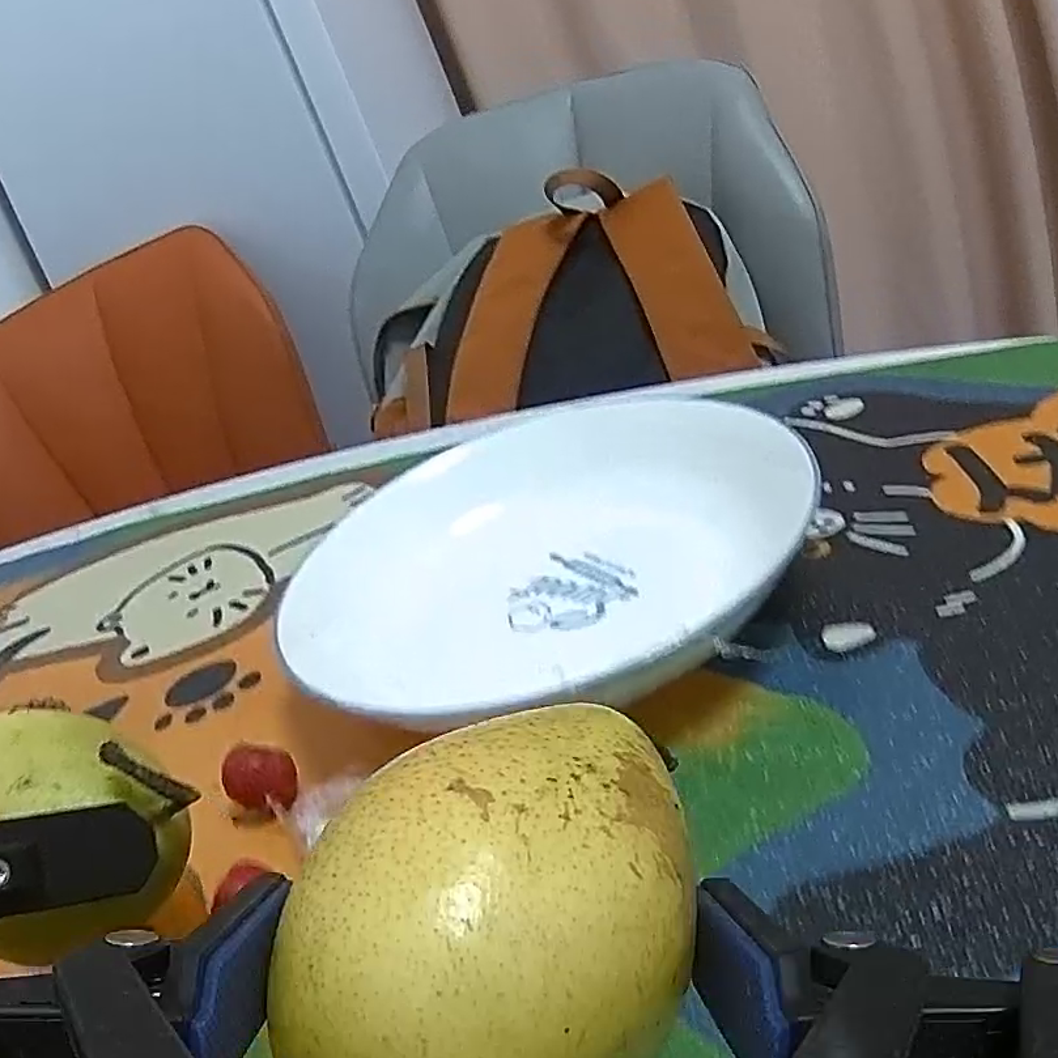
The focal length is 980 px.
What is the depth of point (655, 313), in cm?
73.0
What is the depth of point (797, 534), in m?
0.29
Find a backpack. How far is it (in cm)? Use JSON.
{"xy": [624, 293], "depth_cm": 75.3}
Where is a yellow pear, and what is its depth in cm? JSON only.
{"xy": [485, 930], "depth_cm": 10.8}
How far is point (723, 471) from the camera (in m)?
0.38
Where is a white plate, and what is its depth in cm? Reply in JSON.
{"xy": [573, 553], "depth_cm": 39.9}
